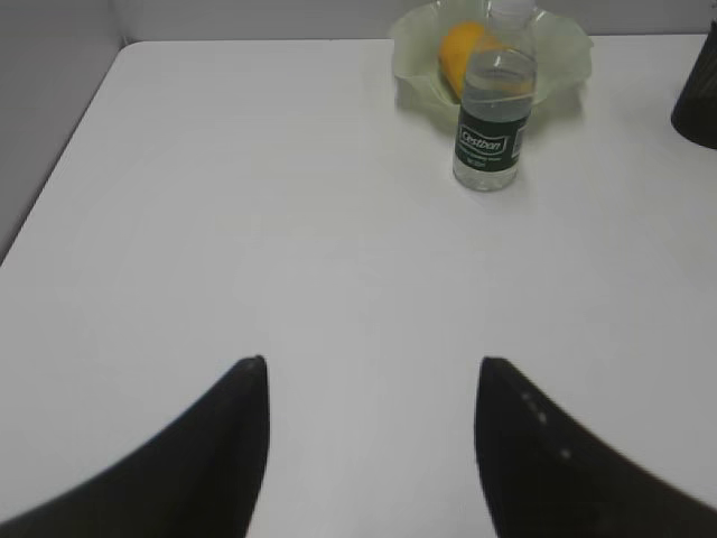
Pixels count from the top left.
Operator: Tell me the distance from the viewpoint to the surface at (x=148, y=288). Tell me briefly.
Robot: 0.436 metres or so.
Operator: How much distance lies between the surface at (x=148, y=288) and the surface at (x=227, y=188), point to point? Answer in a sentence.
Robot: The distance is about 0.124 metres.
Operator: Of the surface at (x=65, y=358) and the surface at (x=589, y=233), which is a longer way from the camera? Answer in a sentence.
Robot: It would be the surface at (x=589, y=233).
Operator: Estimate how far from the lens the surface at (x=227, y=188) is. Tell me briefly.
Robot: Maybe 0.512 metres.
Operator: How far does the camera sit from the surface at (x=700, y=233)? Tell me briefly.
Robot: About 0.465 metres.
Operator: How far off is the surface at (x=28, y=303) from whoever took this picture? Tell me briefly.
Robot: Maybe 0.428 metres.
